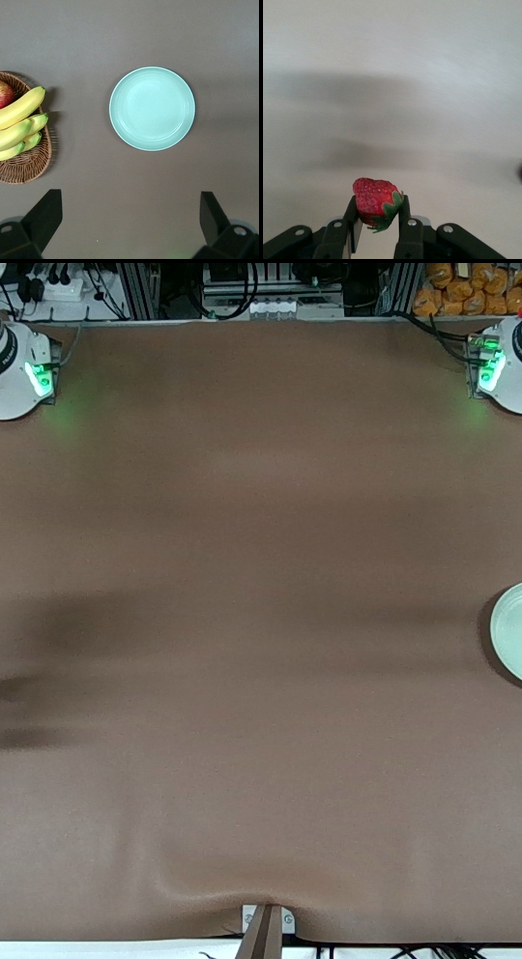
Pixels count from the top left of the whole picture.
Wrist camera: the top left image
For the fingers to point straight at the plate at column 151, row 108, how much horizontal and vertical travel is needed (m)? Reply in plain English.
That's 0.023 m to the right and 0.044 m up.

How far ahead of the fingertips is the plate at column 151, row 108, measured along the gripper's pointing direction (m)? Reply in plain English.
0.406 m forward.

